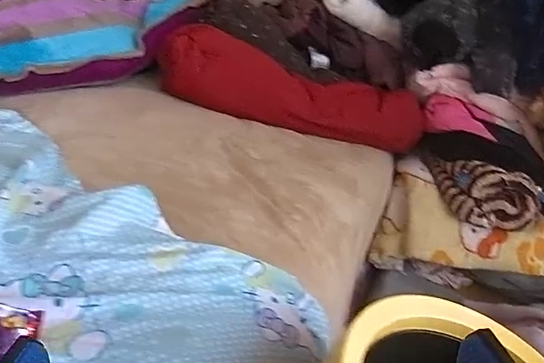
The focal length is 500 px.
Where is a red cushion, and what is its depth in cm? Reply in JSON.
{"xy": [209, 68], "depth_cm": 87.4}
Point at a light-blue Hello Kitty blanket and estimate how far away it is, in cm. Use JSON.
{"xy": [187, 355], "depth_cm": 33.5}
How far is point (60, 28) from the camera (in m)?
0.764
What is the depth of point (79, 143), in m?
0.634
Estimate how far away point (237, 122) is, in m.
0.877
